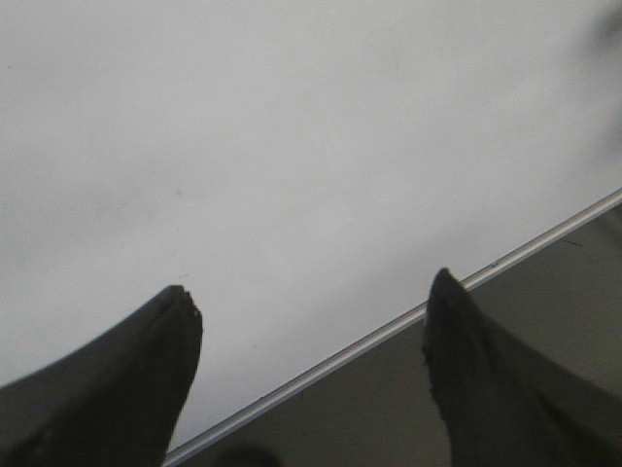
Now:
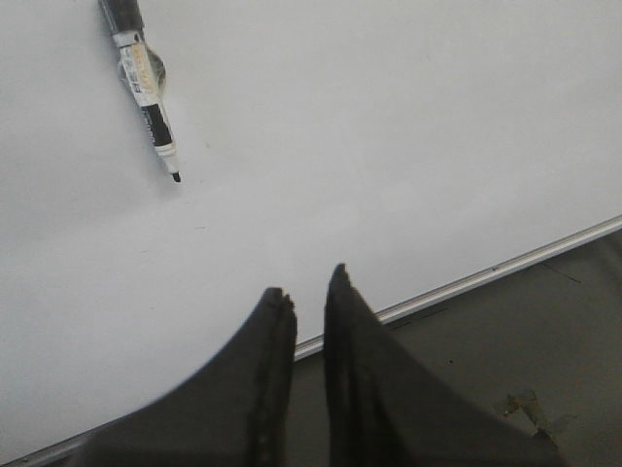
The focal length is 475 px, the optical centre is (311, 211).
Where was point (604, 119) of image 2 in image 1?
[586, 100]
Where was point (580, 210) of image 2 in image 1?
[573, 194]
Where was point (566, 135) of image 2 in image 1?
[549, 122]
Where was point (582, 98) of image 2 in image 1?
[561, 83]
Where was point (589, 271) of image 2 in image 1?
[589, 234]
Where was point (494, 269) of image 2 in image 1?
[494, 266]
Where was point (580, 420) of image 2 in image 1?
[599, 385]
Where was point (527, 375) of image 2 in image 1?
[540, 347]
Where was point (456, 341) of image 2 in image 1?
hidden
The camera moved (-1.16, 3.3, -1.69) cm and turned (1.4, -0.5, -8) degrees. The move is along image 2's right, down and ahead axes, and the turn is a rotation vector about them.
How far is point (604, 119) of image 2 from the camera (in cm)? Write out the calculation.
In image 1: (586, 100)
Lens distortion: small
With the camera's turn undone = (586, 100) rotated by (-1.4, 0.5, 8) degrees = (602, 151)
Disparity in y = 151 - 119 = 32 px
Pixels from centre = 151 - 211 = -60 px
Depth = (focal length * move down - pixels from centre * move ahead) / disparity = (475 * 3.3 - (-60) * (-1.69)) / 32 = (1567.5 - 101.4) / 32 = 1466.1 / 32 = 45.8 cm
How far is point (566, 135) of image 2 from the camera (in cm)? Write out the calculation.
In image 1: (549, 122)
Lens distortion: small
With the camera's turn undone = (549, 122) rotated by (-1.4, 0.5, 8) degrees = (563, 168)
Disparity in y = 168 - 135 = 33 px
Pixels from centre = 168 - 211 = -43 px
Depth = (focal length * move down - pixels from centre * move ahead) / disparity = (475 * 3.3 - (-43) * (-1.69)) / 33 = (1567.5 - 72.67) / 33 = 1494.83 / 33 = 45.3 cm
